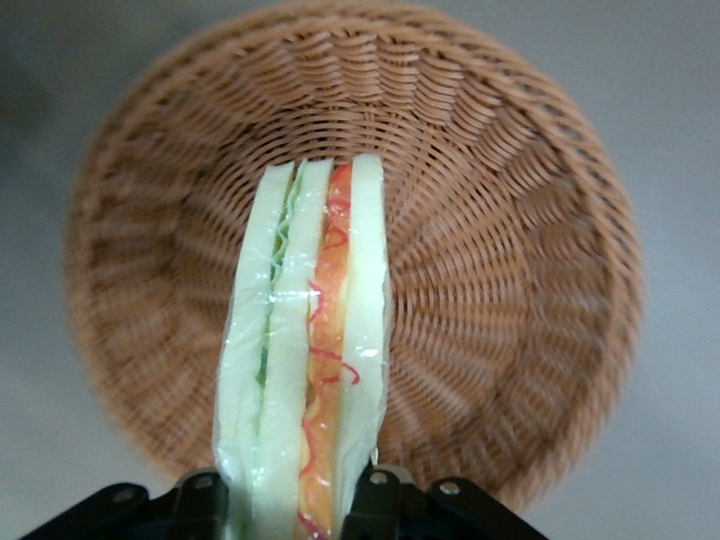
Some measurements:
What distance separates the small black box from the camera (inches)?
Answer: I can't spot any small black box.
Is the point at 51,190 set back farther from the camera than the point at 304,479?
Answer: Yes.
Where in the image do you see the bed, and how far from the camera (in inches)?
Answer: I can't tell, because I don't see any bed.
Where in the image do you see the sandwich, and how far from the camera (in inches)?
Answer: 311,349, 4.9 inches
